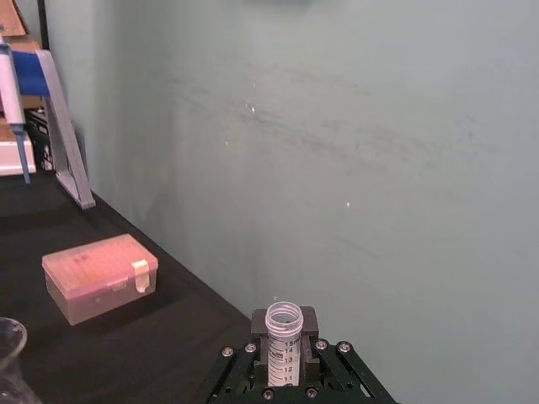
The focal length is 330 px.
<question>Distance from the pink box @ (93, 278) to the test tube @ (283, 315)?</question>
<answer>32.8 centimetres.</answer>
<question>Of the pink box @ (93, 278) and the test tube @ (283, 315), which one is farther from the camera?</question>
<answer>The pink box.</answer>
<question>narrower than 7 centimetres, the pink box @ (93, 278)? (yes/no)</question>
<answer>No.</answer>
